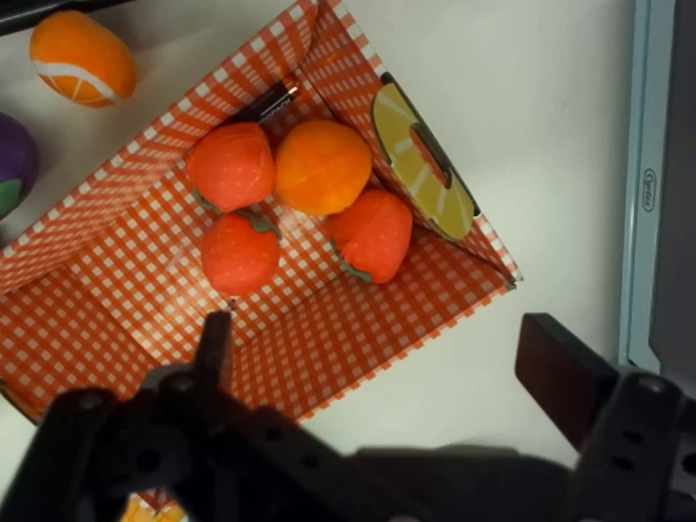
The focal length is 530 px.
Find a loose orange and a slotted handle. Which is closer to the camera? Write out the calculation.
Loose orange: pixel (83, 57), depth ≈ 28.4 cm
Slotted handle: pixel (419, 164), depth ≈ 23.8 cm
Comparison: 23.8 < 28.4
Closer to the camera: slotted handle
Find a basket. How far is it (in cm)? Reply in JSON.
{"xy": [43, 333], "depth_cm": 33.5}
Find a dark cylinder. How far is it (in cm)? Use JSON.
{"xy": [267, 101], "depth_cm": 32.2}
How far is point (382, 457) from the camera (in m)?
0.095
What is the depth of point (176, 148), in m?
0.296
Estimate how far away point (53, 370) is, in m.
0.327
